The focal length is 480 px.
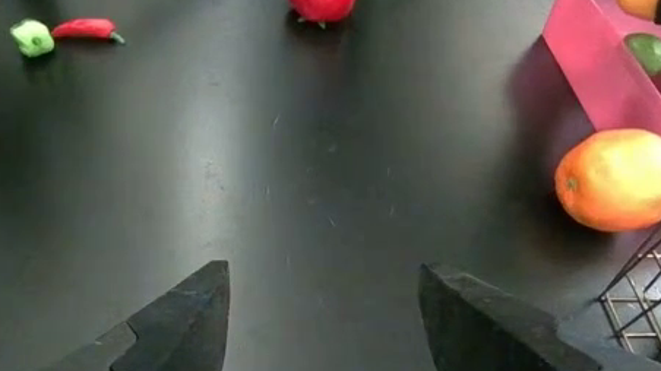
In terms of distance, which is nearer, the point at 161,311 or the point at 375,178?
the point at 161,311

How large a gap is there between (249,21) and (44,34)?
0.588 feet

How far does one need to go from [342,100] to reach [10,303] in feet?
0.929

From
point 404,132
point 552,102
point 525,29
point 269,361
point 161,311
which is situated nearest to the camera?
point 161,311

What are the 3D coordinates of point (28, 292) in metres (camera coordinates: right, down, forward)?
(-0.177, 0.063, 0.262)

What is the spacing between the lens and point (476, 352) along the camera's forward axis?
0.273 feet

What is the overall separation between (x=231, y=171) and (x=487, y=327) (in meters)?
0.282

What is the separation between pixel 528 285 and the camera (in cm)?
32.7

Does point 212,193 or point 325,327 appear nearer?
point 325,327

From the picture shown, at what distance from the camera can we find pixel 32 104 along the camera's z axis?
1.151 ft

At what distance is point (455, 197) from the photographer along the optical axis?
0.364m

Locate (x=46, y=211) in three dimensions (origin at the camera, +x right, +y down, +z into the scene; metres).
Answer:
(-0.186, 0.017, 0.297)

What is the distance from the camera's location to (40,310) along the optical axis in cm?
25.7

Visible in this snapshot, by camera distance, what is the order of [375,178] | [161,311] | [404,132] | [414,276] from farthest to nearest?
[404,132], [375,178], [414,276], [161,311]

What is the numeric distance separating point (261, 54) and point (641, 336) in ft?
1.168

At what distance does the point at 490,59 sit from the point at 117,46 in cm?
34.8

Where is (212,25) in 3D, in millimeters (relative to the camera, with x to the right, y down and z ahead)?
(-111, -149, 445)

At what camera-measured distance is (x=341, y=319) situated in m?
0.288

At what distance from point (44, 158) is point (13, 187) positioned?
0.030m

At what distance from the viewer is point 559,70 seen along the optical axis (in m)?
0.486

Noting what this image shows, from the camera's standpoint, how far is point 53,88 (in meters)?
0.365

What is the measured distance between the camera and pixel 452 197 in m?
0.363

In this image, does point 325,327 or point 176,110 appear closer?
point 325,327
